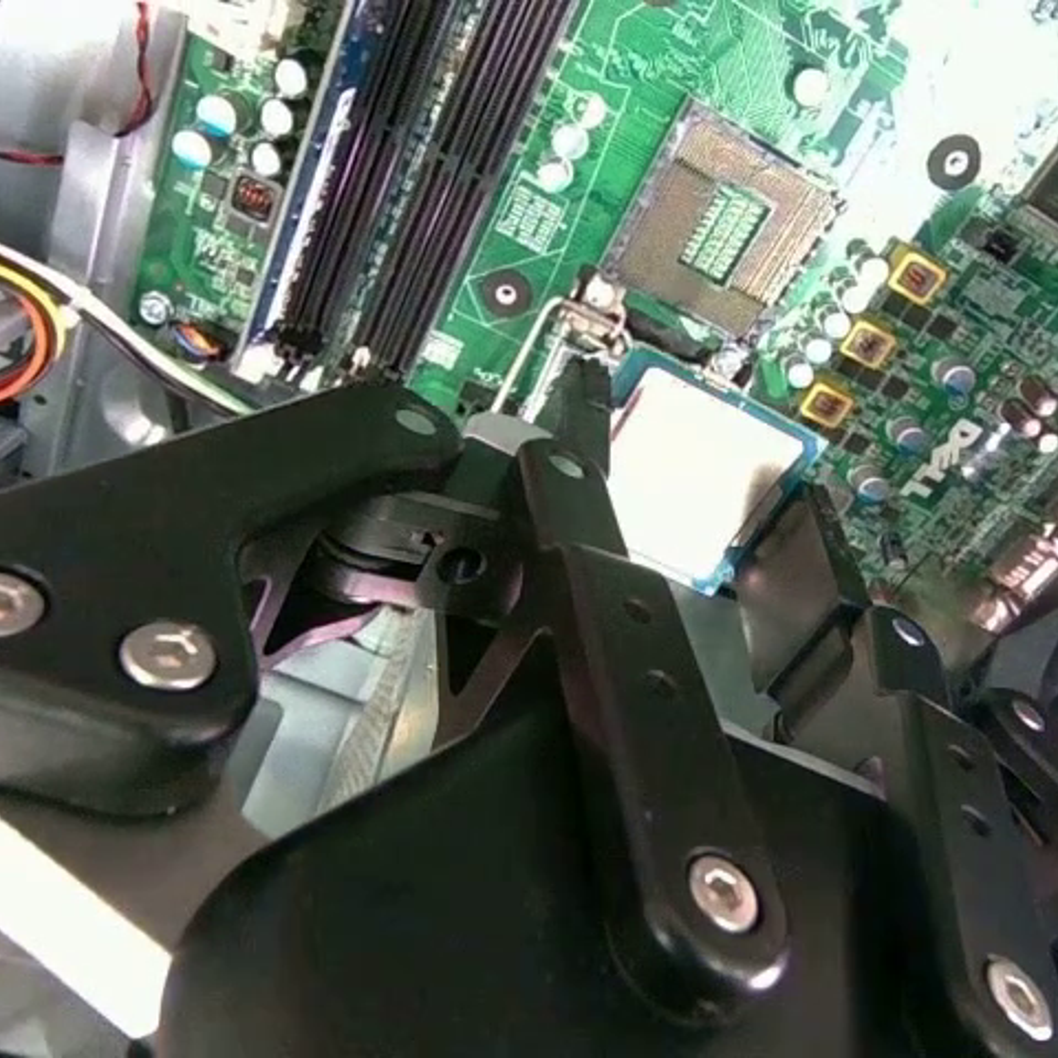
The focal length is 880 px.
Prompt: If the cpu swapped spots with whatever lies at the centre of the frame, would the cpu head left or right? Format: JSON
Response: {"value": "left"}

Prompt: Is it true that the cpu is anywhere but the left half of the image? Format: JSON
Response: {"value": "yes"}

